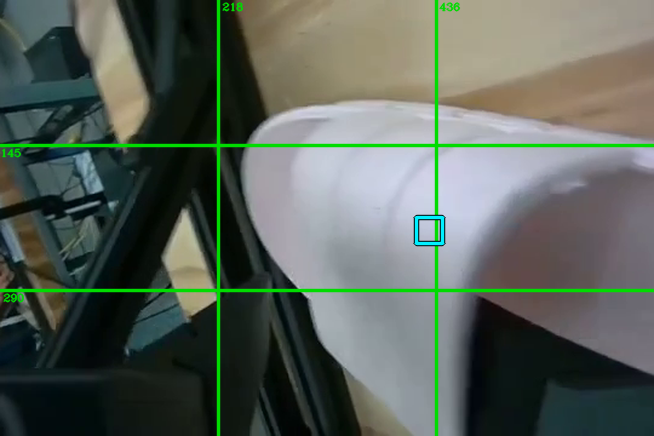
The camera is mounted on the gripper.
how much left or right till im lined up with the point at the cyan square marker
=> 1.4 cm right.
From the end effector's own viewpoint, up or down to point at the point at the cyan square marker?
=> Up.
